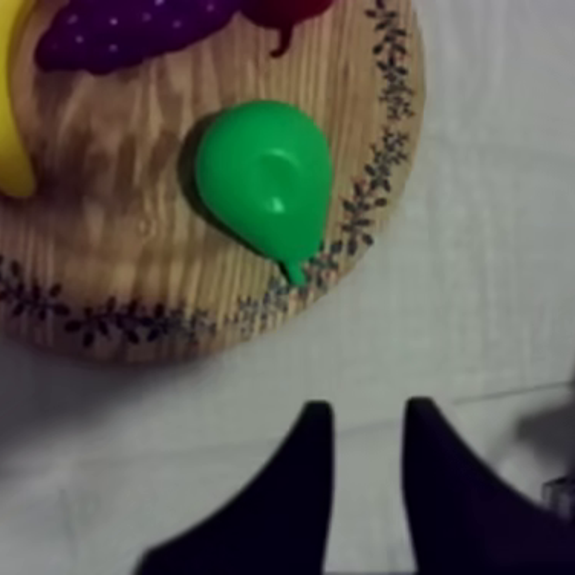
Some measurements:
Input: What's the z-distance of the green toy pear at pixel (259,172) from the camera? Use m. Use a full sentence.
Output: The distance between the lens and the green toy pear at pixel (259,172) is 0.267 m.
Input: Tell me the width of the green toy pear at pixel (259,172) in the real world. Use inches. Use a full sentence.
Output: The width across the green toy pear at pixel (259,172) works out to 3.0 in.
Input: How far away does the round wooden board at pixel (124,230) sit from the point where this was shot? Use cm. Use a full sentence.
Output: The distance between the lens and the round wooden board at pixel (124,230) is 29.6 cm.
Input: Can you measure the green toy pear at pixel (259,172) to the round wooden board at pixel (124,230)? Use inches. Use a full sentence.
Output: A straight line from the green toy pear at pixel (259,172) to the round wooden board at pixel (124,230) would be 3.4 in long.
